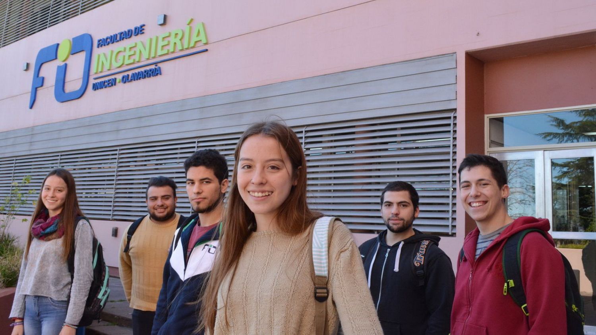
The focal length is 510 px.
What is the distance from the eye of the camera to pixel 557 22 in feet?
22.1

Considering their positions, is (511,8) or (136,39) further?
(136,39)

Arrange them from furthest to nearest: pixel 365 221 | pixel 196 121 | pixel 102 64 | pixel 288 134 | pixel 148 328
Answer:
pixel 102 64
pixel 196 121
pixel 365 221
pixel 148 328
pixel 288 134

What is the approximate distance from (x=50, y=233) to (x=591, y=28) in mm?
6653

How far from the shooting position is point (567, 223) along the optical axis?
697 centimetres

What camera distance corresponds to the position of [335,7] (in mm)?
8938

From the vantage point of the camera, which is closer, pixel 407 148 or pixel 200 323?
pixel 200 323

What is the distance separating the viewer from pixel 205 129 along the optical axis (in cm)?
1091

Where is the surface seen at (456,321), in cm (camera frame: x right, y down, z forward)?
(96, 94, 309)

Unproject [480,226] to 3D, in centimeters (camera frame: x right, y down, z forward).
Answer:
(118, 38, 330)

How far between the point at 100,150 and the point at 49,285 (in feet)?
32.6

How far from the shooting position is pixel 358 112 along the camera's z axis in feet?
28.0

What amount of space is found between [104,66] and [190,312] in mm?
12353

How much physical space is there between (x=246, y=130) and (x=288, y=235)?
0.50 meters

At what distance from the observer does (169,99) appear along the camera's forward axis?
467 inches

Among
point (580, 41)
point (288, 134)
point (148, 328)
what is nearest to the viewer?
point (288, 134)

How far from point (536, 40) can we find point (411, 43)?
1830mm

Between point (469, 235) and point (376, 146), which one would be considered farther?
point (376, 146)

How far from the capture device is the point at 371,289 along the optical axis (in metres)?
4.14

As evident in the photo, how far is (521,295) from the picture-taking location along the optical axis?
2.75m

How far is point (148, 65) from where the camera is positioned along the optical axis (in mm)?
12406

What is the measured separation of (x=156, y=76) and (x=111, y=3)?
3320 mm

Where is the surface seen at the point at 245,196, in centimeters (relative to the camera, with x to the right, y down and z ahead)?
(-22, 12, 218)
